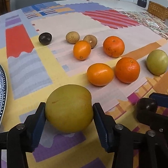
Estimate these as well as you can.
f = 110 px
> For a two-finger grasp, how wide is the yellow pear seen at <69, 108>? (Unit: cm) A rough figure will do. Just the number.
4
> Which one is closer up, the patchwork tablecloth seen at <26, 69> or the yellow pear seen at <69, 108>?
yellow pear
